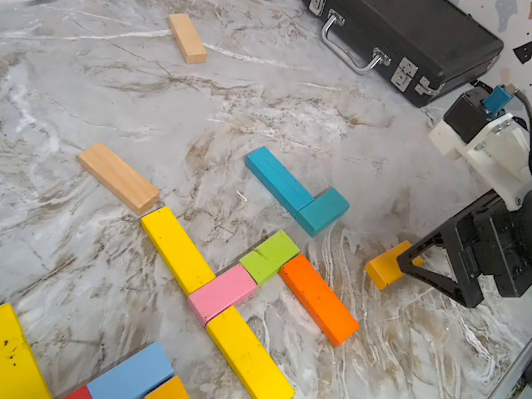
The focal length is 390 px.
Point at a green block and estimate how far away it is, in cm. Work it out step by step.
Pixel: (265, 259)
Edge pixels: (249, 273), (290, 239)
Span in pixels = √((290 − 249)² + (273 − 239)²) = 53 px
Real span ≈ 5.6 cm
Distance from the camera = focal length × real span / span in pixels = 390 × 5.6 / 53 = 41.2 cm
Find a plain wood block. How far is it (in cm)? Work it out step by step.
Pixel: (101, 161)
Edge pixels: (86, 150), (152, 206)
Span in pixels = √((152 − 86)² + (206 − 150)²) = 87 px
Real span ≈ 9.3 cm
Distance from the camera = focal length × real span / span in pixels = 390 × 9.3 / 87 = 41.7 cm
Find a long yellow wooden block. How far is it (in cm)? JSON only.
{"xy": [20, 388], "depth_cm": 28.4}
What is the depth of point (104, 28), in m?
0.535
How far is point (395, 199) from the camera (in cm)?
48.7
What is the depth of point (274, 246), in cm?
39.6
